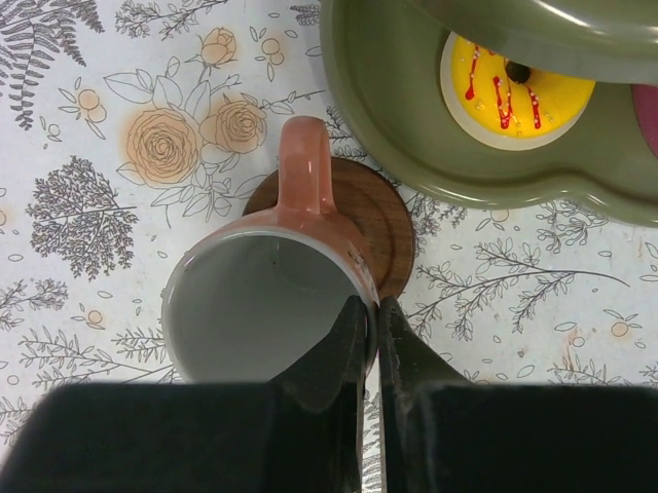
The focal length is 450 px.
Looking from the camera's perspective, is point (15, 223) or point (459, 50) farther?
point (15, 223)

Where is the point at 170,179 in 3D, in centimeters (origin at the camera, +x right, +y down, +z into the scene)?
(-8.1, -3.5, 23.9)

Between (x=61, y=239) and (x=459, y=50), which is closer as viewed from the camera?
(x=459, y=50)

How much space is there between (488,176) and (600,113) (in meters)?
0.061

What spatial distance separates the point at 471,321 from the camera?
8.98 inches

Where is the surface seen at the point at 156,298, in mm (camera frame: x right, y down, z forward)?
(-92, 28, 249)

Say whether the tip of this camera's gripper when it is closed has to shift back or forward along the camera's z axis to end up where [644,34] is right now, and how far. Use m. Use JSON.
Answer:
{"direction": "back", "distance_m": 0.078}

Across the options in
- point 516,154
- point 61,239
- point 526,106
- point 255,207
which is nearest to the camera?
point 526,106

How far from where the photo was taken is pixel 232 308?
0.550 feet

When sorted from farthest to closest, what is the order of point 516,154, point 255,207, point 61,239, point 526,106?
point 61,239, point 255,207, point 516,154, point 526,106

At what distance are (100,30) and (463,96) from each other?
0.599ft

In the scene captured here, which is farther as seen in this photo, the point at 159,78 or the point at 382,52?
the point at 159,78

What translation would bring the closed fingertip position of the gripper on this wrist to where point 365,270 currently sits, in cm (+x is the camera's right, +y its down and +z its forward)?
(-0.3, -1.2, -0.5)

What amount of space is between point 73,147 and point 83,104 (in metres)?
0.023

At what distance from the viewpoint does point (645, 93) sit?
189mm

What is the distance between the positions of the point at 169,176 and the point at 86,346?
0.349 feet

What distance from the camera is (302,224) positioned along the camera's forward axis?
134mm

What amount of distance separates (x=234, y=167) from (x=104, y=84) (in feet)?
0.255

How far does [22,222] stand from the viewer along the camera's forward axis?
0.253 meters

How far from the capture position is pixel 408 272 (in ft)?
0.734

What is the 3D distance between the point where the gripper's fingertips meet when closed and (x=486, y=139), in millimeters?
102

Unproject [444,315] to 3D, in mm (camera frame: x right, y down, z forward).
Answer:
(61, 37, 230)

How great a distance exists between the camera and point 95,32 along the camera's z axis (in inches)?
9.22

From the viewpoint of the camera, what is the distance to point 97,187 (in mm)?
245

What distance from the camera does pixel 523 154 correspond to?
203mm

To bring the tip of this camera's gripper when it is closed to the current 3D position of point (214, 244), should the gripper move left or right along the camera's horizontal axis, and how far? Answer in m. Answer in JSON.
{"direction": "left", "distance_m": 0.048}
